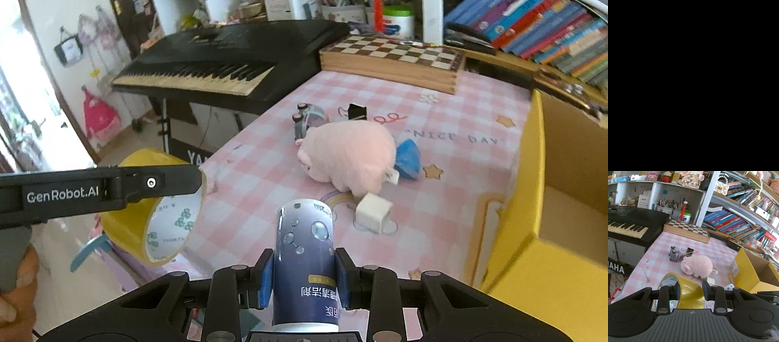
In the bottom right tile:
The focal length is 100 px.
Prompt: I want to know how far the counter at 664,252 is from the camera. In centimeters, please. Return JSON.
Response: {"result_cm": 40.3}

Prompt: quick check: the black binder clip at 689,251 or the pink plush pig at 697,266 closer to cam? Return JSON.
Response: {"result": "pink plush pig"}

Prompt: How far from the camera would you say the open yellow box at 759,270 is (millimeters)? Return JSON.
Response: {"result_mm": 469}

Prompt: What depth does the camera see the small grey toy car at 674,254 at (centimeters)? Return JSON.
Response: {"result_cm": 36.0}

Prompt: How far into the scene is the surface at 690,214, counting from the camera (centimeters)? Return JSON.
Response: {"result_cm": 71.3}

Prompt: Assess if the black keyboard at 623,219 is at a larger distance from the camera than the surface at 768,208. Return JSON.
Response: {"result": false}

